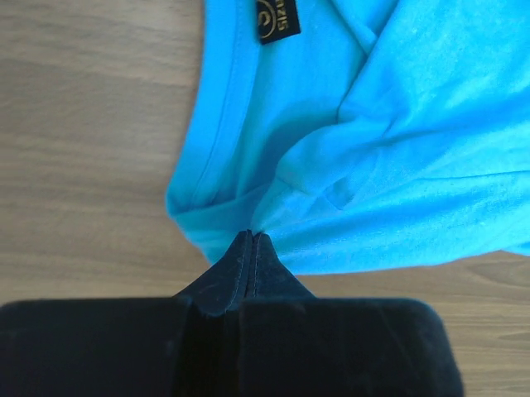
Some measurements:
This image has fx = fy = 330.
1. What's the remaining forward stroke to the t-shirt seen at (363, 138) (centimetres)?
Around 4.2 centimetres forward.
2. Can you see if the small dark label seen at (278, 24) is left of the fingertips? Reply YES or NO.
NO
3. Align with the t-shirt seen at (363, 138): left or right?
Hmm, right.
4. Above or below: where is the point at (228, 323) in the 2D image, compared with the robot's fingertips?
The point at (228, 323) appears below the robot's fingertips in the 2D image.
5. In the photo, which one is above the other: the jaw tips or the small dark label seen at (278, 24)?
In the photo, the small dark label seen at (278, 24) is above the jaw tips.
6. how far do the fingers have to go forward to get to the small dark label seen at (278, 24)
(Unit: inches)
Something like 2.1 inches.
